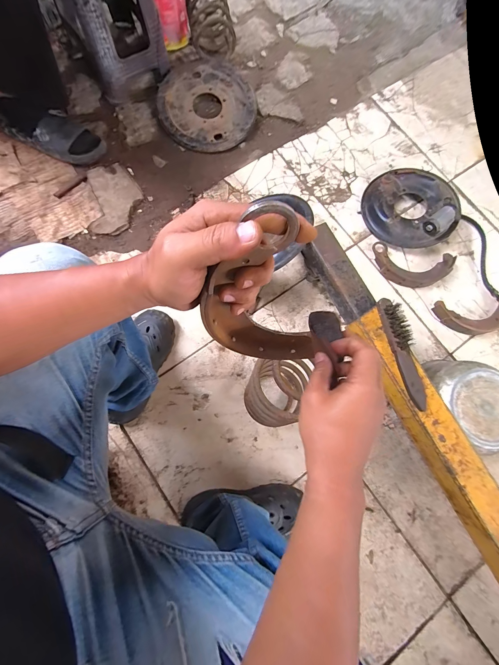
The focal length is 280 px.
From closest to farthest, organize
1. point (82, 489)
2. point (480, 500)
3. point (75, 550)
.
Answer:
1. point (75, 550)
2. point (82, 489)
3. point (480, 500)

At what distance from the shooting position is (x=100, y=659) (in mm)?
262

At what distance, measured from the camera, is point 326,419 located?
238 mm

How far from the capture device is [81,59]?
0.930 meters

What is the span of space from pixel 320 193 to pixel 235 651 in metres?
0.965

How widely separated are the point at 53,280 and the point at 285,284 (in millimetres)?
621

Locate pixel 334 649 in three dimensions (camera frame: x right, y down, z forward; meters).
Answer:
(0.058, 0.217, 0.190)

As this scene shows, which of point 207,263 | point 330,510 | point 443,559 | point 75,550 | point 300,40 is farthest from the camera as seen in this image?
point 300,40

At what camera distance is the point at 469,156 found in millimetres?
886

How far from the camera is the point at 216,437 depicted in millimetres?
685

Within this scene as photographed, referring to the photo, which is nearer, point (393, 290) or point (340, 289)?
point (340, 289)

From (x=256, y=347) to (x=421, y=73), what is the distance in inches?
48.92

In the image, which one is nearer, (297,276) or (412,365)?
(412,365)

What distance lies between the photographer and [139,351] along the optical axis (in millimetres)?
541

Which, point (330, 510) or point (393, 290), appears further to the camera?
point (393, 290)

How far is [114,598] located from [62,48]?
4.696 ft

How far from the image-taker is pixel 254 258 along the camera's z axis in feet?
0.677

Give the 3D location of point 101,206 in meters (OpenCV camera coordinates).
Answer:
(-0.413, -0.352, 0.778)

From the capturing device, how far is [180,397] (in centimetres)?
70.0

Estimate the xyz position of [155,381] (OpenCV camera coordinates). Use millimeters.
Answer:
(-207, 109, 614)

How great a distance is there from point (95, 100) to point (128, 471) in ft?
3.677

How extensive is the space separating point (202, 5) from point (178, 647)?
1405 mm

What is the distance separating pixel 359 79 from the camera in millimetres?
945
